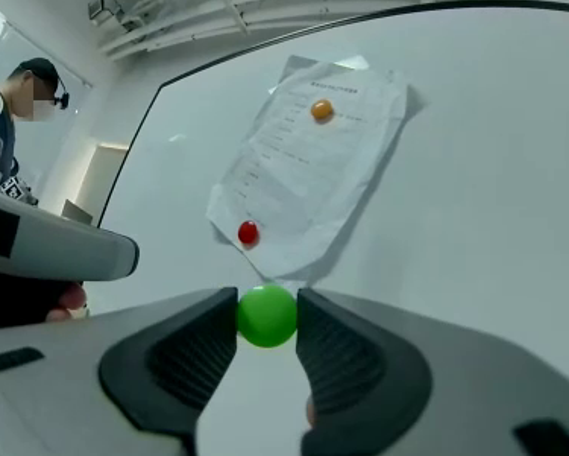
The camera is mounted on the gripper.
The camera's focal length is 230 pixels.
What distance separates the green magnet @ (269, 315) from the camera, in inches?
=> 5.0 inches
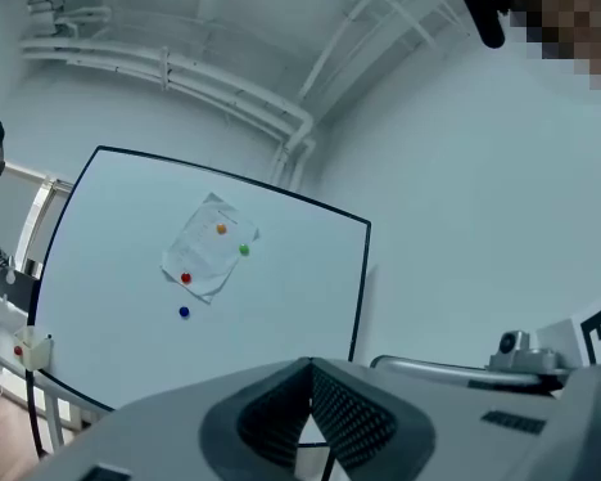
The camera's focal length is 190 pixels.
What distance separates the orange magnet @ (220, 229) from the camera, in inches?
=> 23.8 inches
